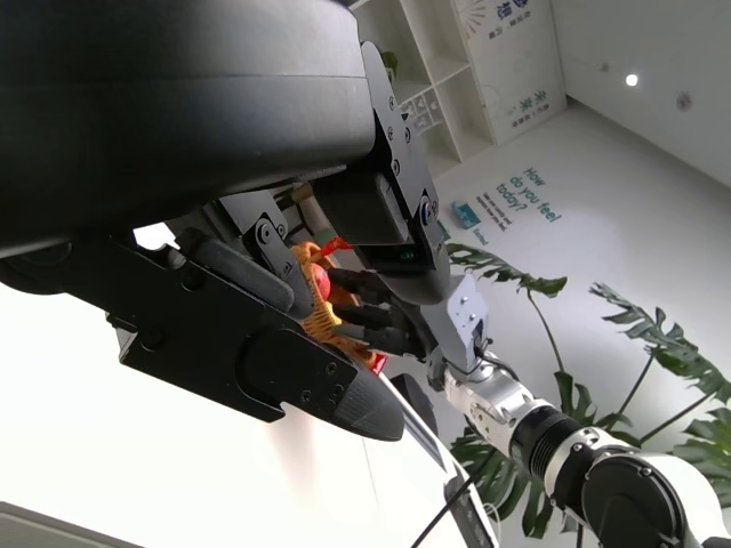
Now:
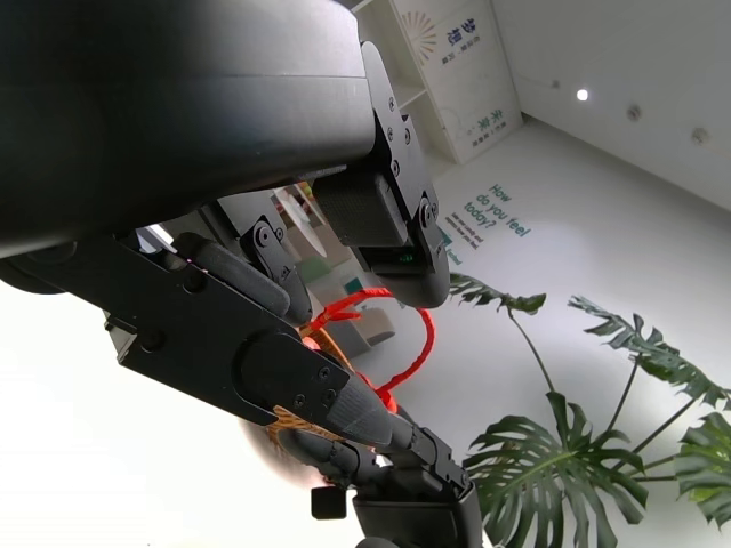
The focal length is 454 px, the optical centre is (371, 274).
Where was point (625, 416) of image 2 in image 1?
[635, 404]
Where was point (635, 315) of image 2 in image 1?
[658, 309]
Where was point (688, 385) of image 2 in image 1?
[701, 380]
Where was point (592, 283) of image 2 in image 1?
[618, 274]
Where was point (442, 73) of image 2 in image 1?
[487, 48]
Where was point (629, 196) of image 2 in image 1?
[668, 190]
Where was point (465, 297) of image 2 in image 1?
[485, 273]
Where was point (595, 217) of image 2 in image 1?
[630, 208]
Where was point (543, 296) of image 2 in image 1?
[564, 279]
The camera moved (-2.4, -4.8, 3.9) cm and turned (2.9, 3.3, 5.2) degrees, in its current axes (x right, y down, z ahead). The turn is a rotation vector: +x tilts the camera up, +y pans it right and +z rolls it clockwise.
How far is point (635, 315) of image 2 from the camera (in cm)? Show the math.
In image 1: (658, 309)
Lens distortion: small
With the camera's turn undone = (658, 309) rotated by (-2.9, -3.3, -5.2) degrees = (627, 306)
Shift in y = 306 - 315 = -9 px, too small to triangulate
Estimated depth ≈ 242.0 cm
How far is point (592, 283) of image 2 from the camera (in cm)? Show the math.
In image 1: (618, 274)
Lens distortion: small
With the camera's turn undone = (618, 274) rotated by (-2.9, -3.3, -5.2) degrees = (585, 276)
Shift in x = 585 - 592 = -7 px, too small to triangulate
Estimated depth ≈ 297.9 cm
